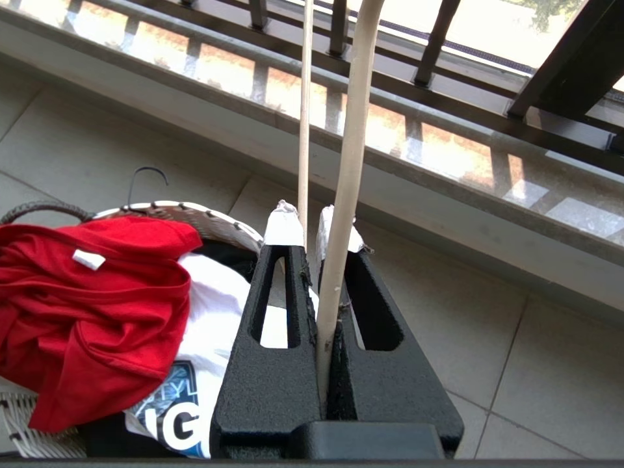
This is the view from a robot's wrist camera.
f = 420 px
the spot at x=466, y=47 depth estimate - 59.4 cm
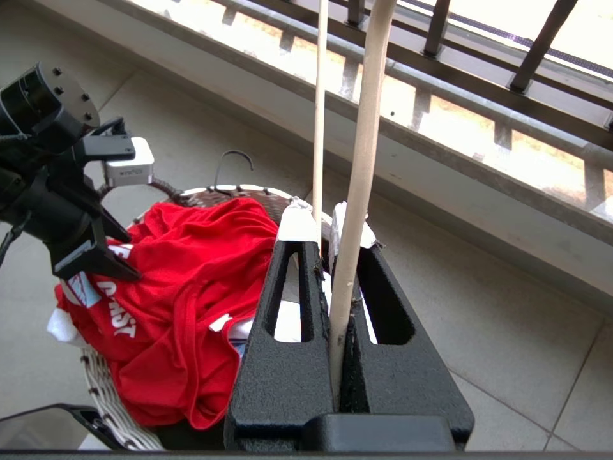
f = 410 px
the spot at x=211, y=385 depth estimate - 43.0 cm
